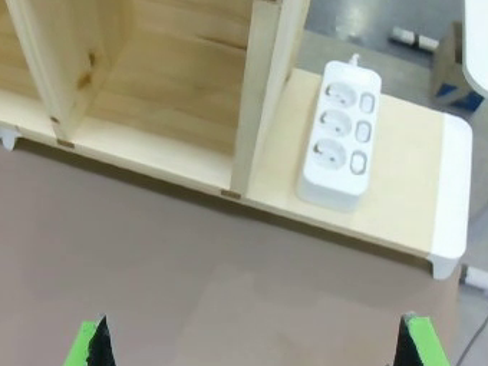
Query: Measured side to side, is the white power strip @ [335, 178] larger than 10 cm? Return JSON.
Result: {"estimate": false}
Query: What's the distance to the white power strip @ [335, 178] from the camera position, in centimeters? Return JSON.
Result: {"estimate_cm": 52.0}
